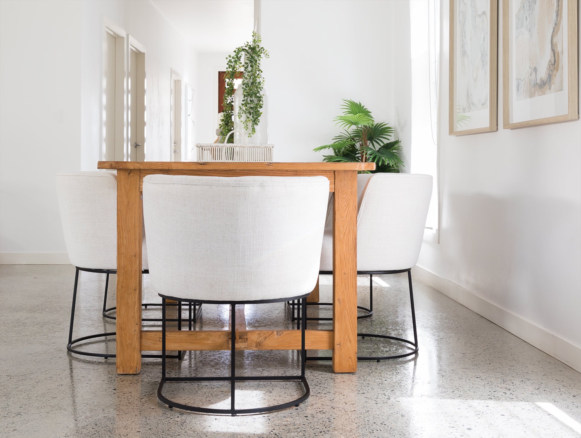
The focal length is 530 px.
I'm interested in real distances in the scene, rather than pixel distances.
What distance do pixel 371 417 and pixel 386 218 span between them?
2.73 feet

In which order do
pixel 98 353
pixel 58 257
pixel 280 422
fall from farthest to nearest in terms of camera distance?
1. pixel 58 257
2. pixel 98 353
3. pixel 280 422

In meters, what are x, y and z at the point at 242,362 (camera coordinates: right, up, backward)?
(-0.20, -0.60, -2.21)

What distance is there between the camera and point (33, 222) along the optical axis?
4.79 m

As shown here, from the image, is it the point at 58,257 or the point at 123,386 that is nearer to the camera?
the point at 123,386

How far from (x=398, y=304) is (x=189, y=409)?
1.93 meters

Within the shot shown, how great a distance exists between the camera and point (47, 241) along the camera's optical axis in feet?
15.8

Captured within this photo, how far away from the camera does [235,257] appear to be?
156 centimetres

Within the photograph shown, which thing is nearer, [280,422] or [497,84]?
[280,422]

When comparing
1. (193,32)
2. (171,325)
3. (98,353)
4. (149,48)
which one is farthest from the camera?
(193,32)

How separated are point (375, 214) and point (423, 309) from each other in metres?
1.22

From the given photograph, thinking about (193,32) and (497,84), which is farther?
(193,32)

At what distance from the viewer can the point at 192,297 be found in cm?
161

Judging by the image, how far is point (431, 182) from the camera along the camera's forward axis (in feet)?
7.47

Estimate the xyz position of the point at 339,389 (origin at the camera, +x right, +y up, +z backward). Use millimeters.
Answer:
(179, -619, -1919)

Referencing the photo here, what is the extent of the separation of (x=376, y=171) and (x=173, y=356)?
300cm

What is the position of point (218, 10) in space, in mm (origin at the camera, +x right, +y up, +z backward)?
(-1020, 2966, -7535)

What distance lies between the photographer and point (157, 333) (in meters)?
2.06

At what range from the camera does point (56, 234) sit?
4801 millimetres

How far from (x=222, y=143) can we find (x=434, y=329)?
1539mm

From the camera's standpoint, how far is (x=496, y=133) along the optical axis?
288 cm

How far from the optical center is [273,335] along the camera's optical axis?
6.73ft

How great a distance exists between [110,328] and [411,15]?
3477mm
